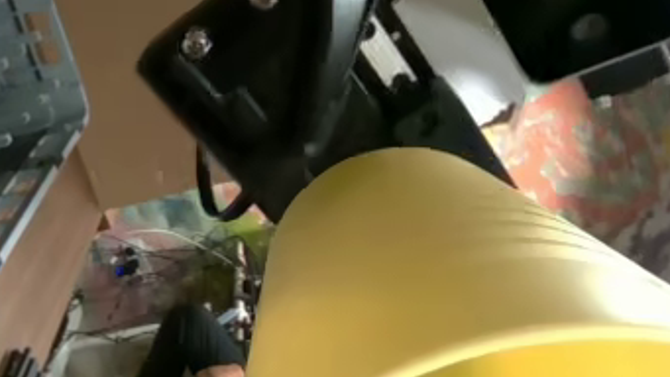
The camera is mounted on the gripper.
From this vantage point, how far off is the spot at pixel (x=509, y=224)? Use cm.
The spot at pixel (x=509, y=224) sits about 9.3 centimeters away.
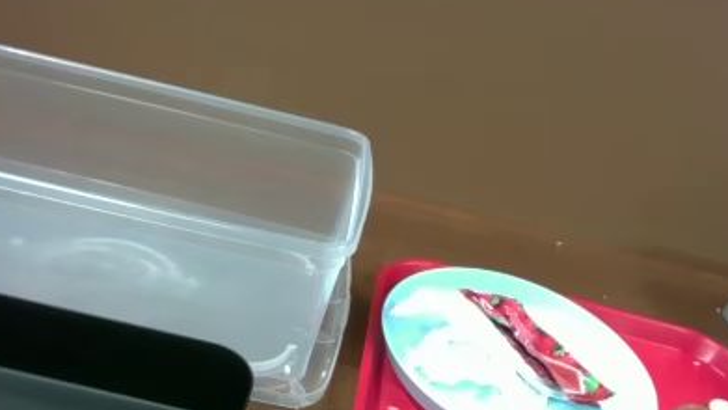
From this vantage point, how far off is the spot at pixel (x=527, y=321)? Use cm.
The spot at pixel (x=527, y=321) sits about 42.3 centimeters away.
